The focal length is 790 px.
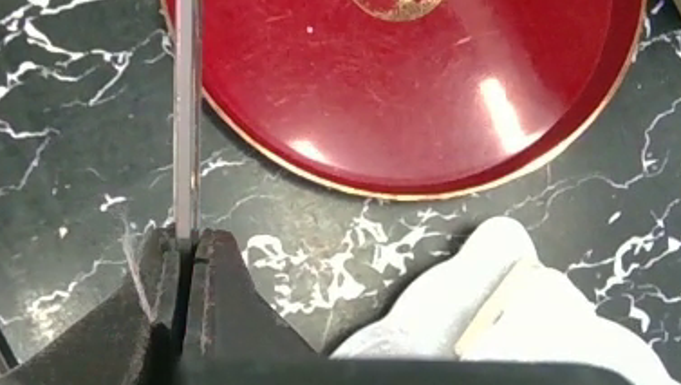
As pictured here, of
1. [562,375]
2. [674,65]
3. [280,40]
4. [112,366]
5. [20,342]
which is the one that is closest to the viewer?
[562,375]

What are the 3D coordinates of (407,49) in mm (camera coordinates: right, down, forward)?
(40, -90, 501)

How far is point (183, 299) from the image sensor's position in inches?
4.12

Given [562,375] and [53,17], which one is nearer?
[562,375]

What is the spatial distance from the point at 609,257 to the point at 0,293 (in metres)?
0.372

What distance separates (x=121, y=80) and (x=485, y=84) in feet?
0.749

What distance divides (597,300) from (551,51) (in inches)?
6.18

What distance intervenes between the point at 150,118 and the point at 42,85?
0.235ft

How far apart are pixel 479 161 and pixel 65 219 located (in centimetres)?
25.7

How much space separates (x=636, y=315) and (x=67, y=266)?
0.348 m

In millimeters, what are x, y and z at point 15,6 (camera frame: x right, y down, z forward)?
(-207, -119, 471)

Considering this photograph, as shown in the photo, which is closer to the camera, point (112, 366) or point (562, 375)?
point (562, 375)

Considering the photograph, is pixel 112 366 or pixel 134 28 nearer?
pixel 112 366

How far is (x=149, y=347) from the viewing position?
8.6cm

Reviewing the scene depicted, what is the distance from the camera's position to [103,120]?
0.473 m

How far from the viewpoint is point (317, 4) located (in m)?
0.495

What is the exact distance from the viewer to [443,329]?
0.477m

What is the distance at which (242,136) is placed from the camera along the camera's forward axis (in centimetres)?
46.2

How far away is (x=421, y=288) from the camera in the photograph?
1.547 feet

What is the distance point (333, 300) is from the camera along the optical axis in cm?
48.2

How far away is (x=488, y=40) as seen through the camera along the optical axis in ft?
1.671

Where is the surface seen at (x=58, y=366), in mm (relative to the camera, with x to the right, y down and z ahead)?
(-29, 18, 79)

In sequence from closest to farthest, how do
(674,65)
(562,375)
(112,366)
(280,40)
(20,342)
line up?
(562,375) → (112,366) → (20,342) → (280,40) → (674,65)
